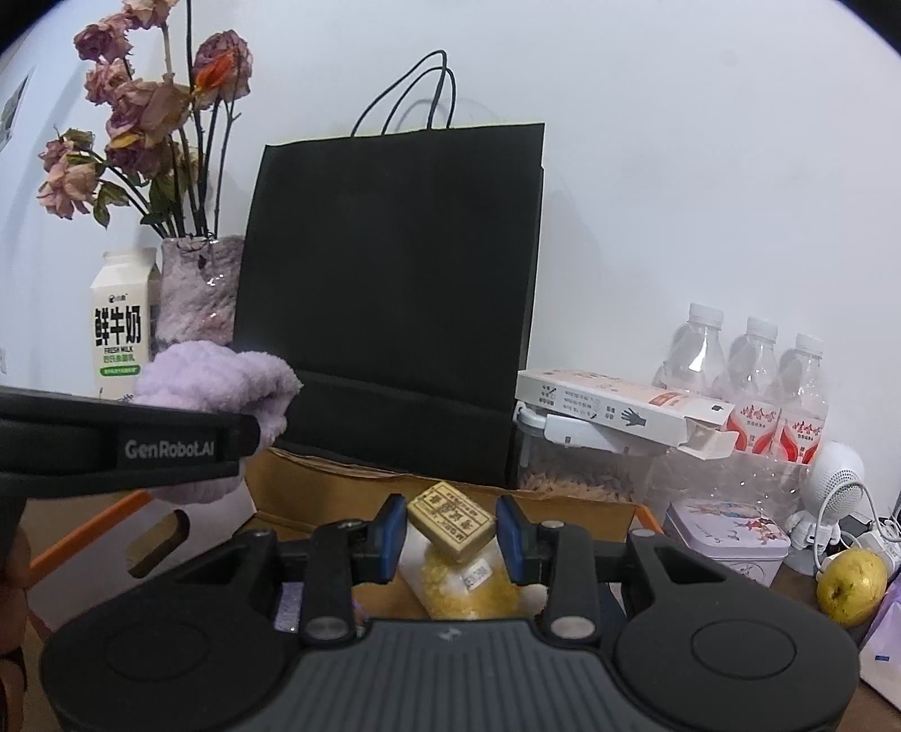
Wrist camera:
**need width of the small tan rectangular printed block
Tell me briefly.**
Around 30 mm across.

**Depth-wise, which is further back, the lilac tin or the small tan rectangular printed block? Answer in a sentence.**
The lilac tin, it's more distant.

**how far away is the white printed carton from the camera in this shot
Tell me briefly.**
Estimated at 254 mm.

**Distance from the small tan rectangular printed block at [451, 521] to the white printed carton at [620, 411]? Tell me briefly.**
Somewhere around 160 mm.

